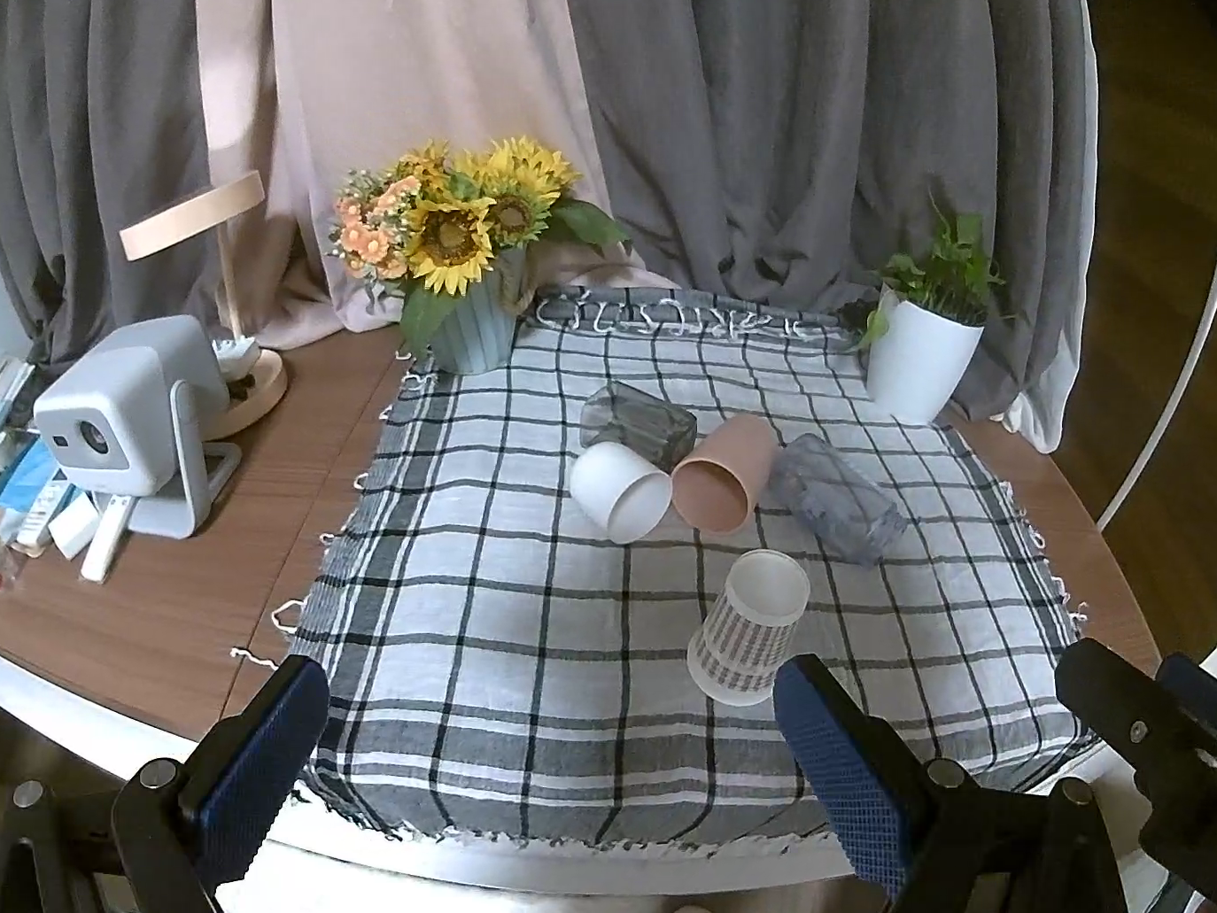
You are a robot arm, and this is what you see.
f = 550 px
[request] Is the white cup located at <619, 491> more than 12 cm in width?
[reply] Nope.
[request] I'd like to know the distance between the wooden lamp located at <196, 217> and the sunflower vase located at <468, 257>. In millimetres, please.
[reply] It's about 291 mm.
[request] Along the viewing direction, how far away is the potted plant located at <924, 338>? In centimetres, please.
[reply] The potted plant located at <924, 338> sits about 49.0 cm away.
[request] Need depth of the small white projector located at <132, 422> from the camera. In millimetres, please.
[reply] 355 mm, roughly.
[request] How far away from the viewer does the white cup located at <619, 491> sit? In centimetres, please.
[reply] Maybe 40.5 cm.
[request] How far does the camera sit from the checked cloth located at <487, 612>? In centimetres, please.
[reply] Somewhere near 40.0 cm.
